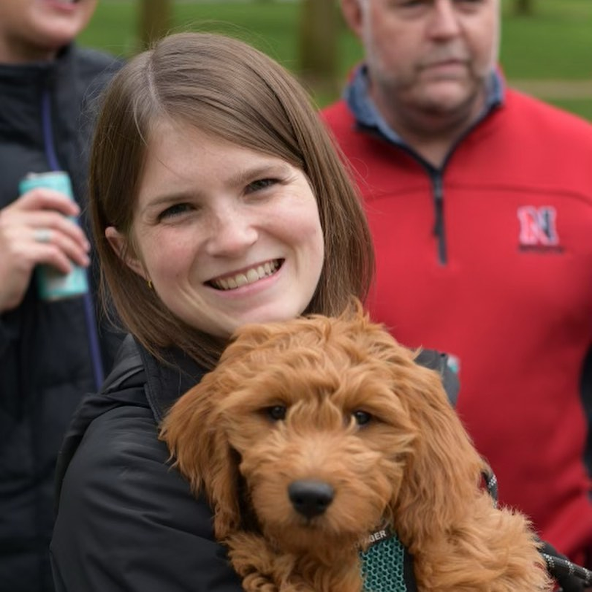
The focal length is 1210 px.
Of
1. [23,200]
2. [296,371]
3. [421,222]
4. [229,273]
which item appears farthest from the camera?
[421,222]

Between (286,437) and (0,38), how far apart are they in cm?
276

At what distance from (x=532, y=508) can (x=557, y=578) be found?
1.65 m

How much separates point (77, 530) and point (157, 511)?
0.18 meters

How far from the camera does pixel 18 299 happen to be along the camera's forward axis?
13.6 feet

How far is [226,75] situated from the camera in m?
2.91

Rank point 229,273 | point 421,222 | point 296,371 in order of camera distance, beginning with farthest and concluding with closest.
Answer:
point 421,222 > point 229,273 > point 296,371

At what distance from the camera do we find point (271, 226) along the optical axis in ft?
9.34

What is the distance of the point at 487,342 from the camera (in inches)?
185

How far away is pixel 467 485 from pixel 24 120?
8.00 ft

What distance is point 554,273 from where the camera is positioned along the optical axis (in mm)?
4777

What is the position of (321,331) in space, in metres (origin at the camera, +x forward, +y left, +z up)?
(2.50, -0.05, -0.07)

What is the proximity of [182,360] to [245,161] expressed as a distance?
19.4 inches

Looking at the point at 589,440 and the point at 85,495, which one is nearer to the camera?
the point at 85,495

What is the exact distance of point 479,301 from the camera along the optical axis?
4742mm

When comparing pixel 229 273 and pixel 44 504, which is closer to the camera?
pixel 229 273

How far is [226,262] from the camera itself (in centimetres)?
283

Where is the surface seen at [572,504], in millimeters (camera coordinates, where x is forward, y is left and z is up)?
(4676, -1070, -808)

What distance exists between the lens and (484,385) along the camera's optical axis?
4668 mm

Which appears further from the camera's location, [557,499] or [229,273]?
[557,499]

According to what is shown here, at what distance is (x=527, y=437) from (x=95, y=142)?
7.61 ft

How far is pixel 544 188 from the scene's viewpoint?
491 centimetres

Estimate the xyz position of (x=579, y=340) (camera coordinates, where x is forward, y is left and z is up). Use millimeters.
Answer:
(4797, -1126, -176)
